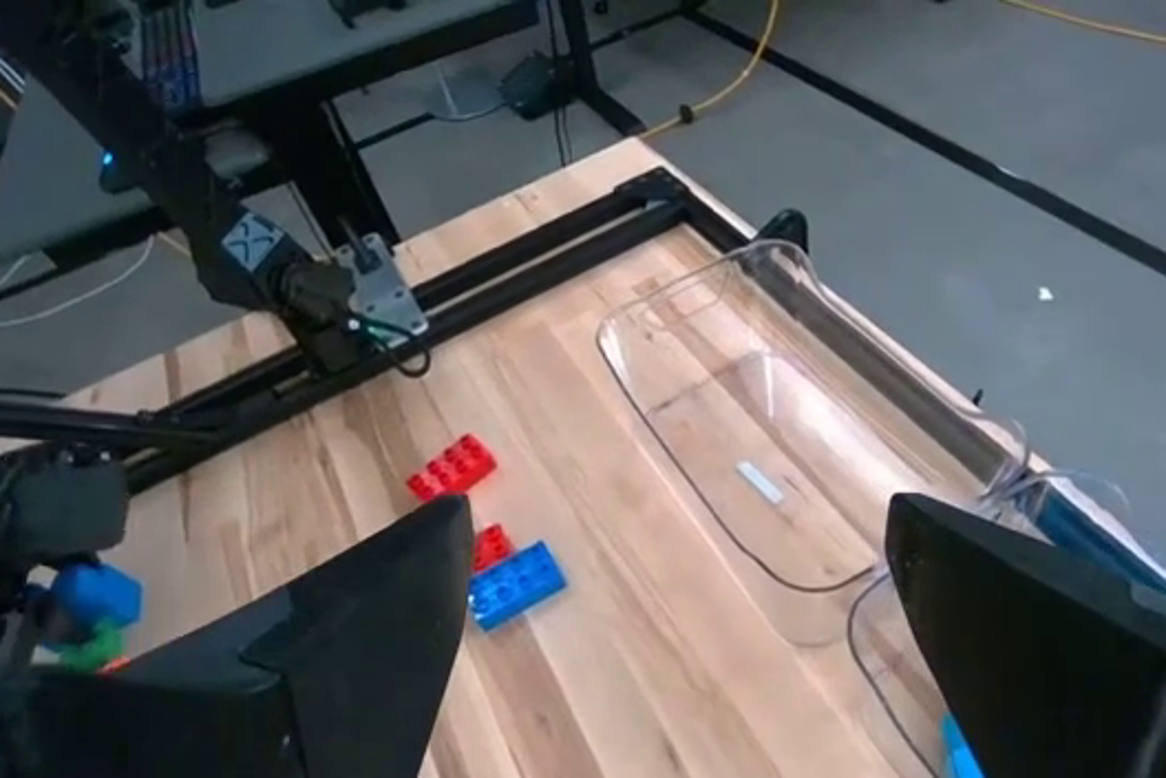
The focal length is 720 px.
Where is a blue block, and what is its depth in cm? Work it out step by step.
Location: (93, 589)
Edges: (96, 566), (96, 624)
Span in pixels = 624 − 566 = 58 px
Physical span ≈ 4.1 cm
Depth = focal length × physical span ÷ span in pixels = 720 × 4.1 ÷ 58 = 50.9 cm
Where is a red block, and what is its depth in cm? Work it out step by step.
Location: (462, 465)
Edges: (420, 498), (484, 448)
Span in pixels = √((484 − 420)² + (498 − 448)²) = 81 px
Physical span ≈ 6.3 cm
Depth = focal length × physical span ÷ span in pixels = 720 × 6.3 ÷ 81 = 56.0 cm
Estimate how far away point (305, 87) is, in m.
0.85
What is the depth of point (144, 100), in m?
0.47
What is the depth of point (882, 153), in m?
2.26
